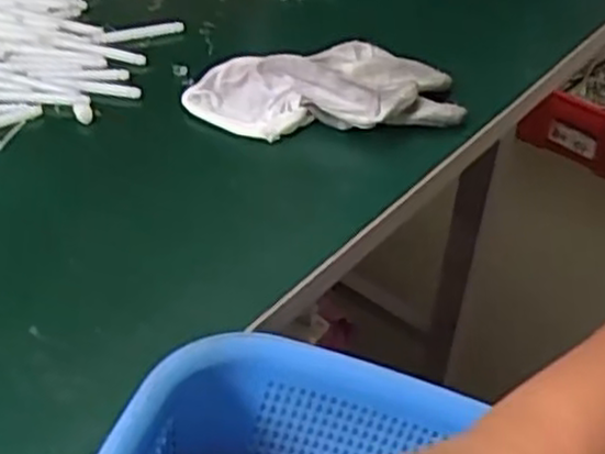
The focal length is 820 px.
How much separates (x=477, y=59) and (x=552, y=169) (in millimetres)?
829

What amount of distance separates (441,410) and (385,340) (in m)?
0.787

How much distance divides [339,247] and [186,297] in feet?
0.256

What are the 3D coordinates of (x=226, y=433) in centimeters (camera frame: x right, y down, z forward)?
(-3.4, 9.4, 38.1)

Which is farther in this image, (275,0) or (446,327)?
(446,327)

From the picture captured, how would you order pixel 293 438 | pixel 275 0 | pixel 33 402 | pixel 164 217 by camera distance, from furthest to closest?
pixel 275 0
pixel 164 217
pixel 293 438
pixel 33 402

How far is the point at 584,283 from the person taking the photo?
5.233 feet

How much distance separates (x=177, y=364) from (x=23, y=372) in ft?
0.214

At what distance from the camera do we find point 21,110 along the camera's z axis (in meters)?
0.473

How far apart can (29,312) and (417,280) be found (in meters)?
0.778

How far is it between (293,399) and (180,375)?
0.184ft

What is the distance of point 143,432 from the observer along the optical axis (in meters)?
0.316

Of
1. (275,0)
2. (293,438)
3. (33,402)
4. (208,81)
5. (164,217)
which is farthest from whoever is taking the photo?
(275,0)

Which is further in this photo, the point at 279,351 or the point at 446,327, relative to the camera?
the point at 446,327

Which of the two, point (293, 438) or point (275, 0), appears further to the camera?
point (275, 0)

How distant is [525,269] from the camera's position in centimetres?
157.6

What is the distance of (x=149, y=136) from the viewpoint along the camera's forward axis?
1.539 feet

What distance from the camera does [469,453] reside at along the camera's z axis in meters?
0.240

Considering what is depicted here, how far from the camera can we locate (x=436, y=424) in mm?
360

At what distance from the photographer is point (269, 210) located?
430mm

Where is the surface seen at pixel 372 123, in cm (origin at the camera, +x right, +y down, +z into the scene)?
(4.0, -5.8, 45.4)

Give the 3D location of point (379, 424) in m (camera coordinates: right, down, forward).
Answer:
(0.035, 0.088, 0.365)

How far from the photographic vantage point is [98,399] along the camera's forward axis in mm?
338
